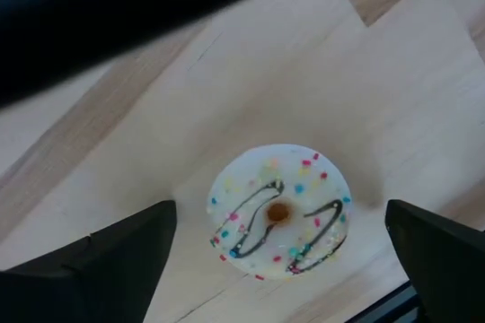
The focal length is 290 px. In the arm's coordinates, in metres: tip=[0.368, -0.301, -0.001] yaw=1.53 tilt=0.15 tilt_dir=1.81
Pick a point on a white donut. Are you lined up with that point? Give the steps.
White donut: at (278, 213)
Going straight down, the gripper lands at: (284, 214)
Error right in the picture ≈ -0.004 m
Error up in the picture ≈ 0.007 m
Picture right, in the arm's axes = (cos(yaw), sin(yaw)) = (cos(1.53), sin(1.53)) = (0.041, 0.999)
Picture up, in the arm's axes = (-sin(yaw), cos(yaw)) = (-0.999, 0.041)
Move = error right × picture right + error up × picture up = -0.004 × (0.041, 0.999) + 0.007 × (-0.999, 0.041) = (-0.007, -0.004) m
New position = tip + move = (0.368, -0.301) + (-0.007, -0.004) = (0.361, -0.305) m
Distance to move = √((-0.007)² + (-0.004)²) = 0.008 m
Lined up (within 0.02 m)? 0.008 < 0.02, so yes
